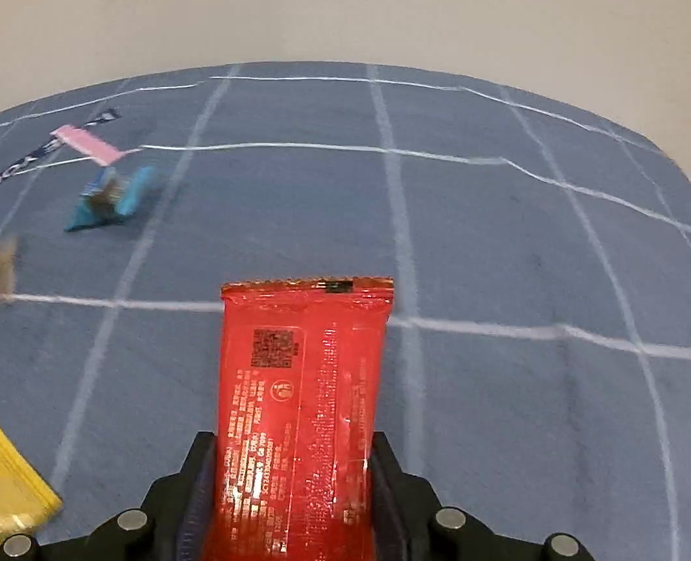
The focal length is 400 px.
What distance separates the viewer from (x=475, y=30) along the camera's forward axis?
314mm

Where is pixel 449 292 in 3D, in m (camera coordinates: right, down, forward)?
(0.045, 0.004, 0.168)

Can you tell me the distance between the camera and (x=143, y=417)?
122 mm

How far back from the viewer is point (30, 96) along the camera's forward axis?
0.335 m

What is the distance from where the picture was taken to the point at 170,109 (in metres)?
0.275

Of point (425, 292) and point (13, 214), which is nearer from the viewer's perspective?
point (425, 292)

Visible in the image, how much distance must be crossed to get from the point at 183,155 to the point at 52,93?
29.7 centimetres

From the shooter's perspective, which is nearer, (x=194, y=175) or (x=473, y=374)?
(x=473, y=374)

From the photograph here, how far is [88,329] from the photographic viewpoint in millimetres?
143

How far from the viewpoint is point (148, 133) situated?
0.250 m

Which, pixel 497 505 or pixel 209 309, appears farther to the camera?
pixel 209 309

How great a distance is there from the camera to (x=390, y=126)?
26.0 centimetres

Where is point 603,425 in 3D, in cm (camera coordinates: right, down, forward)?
(10.8, 5.3, 13.1)

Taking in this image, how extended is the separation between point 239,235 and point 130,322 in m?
0.065

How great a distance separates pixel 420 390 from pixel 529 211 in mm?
136

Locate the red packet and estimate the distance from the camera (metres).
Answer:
[302,419], 0.108 metres

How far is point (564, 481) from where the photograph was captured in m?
0.116

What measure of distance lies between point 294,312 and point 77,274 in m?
0.118
